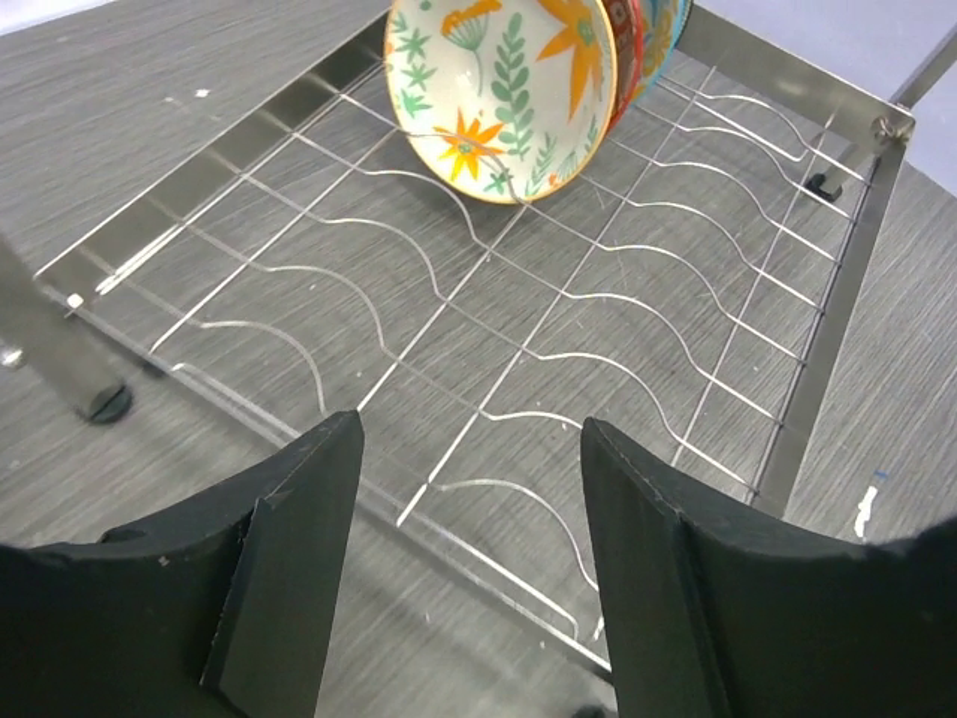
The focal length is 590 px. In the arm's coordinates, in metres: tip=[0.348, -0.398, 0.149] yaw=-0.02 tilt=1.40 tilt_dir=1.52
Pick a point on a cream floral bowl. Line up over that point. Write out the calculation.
Cream floral bowl: at (500, 86)
Going straight down, the gripper lands at: (426, 545)
Error right in the picture ≈ 0.019 m
Error up in the picture ≈ 0.206 m
Picture right, in the arm's axes = (cos(yaw), sin(yaw)) = (cos(-0.02), sin(-0.02)) = (1.000, -0.020)
Picture up, in the arm's axes = (-sin(yaw), cos(yaw)) = (0.020, 1.000)
Move = error right * picture right + error up * picture up = 0.019 * (1.000, -0.020) + 0.206 * (0.020, 1.000) = (0.023, 0.206) m
New position = tip + move = (0.348, -0.398) + (0.023, 0.206) = (0.371, -0.192) m
Distance to move = sqrt(0.023^2 + 0.206^2) = 0.207 m
Lined up before moving (within 0.02 m)? 0.207 >= 0.02, so no
